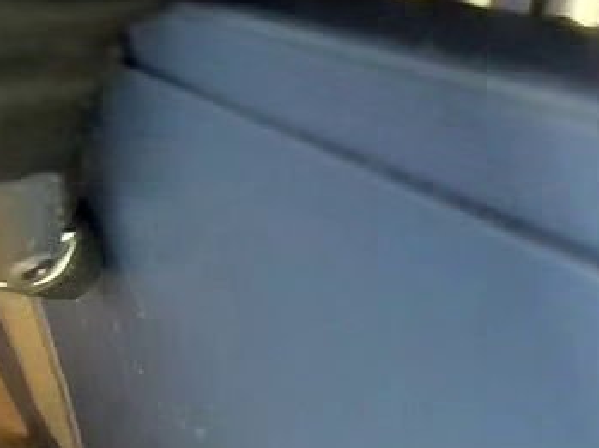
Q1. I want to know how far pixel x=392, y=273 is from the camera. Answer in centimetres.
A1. 6.2 centimetres.

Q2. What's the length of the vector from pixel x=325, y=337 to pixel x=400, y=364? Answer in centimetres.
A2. 1.2 centimetres.

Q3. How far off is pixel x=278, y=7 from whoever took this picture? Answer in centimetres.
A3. 6.0 centimetres.

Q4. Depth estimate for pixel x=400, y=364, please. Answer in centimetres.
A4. 6.8 centimetres.

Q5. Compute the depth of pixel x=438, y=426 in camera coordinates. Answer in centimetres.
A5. 6.8 centimetres.

